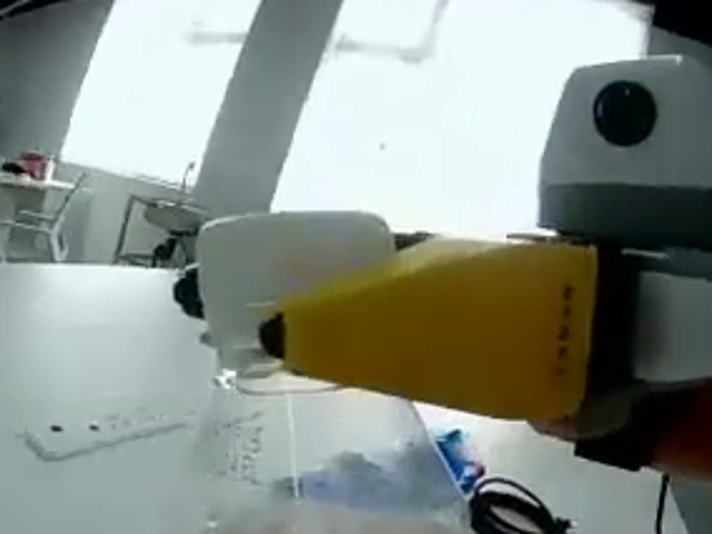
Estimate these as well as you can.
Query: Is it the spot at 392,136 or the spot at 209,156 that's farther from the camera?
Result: the spot at 209,156
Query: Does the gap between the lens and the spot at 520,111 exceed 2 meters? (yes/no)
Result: yes
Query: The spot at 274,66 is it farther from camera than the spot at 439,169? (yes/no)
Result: yes
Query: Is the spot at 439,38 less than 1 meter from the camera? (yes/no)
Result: no
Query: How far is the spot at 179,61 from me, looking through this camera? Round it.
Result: ~3.6 meters
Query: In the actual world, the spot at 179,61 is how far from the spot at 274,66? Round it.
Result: ~0.9 meters
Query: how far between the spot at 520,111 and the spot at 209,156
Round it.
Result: ~1.9 meters
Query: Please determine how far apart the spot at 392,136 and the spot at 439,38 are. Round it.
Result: ~0.7 meters
